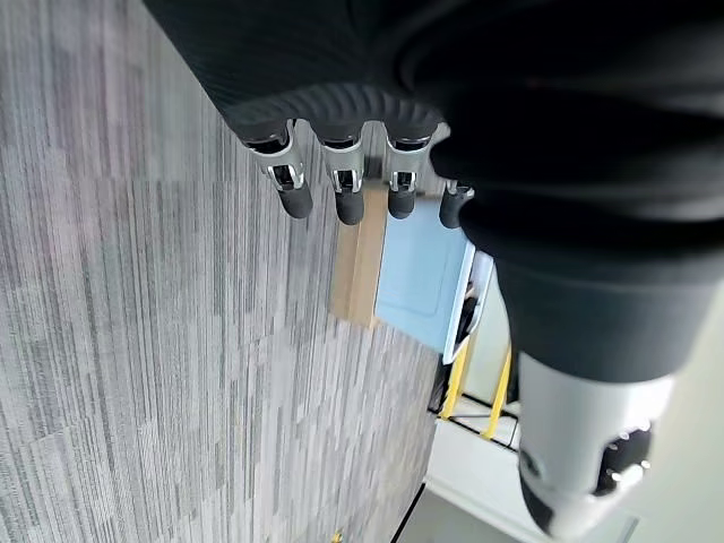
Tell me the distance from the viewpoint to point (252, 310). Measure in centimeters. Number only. 84.2
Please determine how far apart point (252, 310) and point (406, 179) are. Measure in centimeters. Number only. 74.3
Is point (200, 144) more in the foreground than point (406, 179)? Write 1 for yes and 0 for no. 0
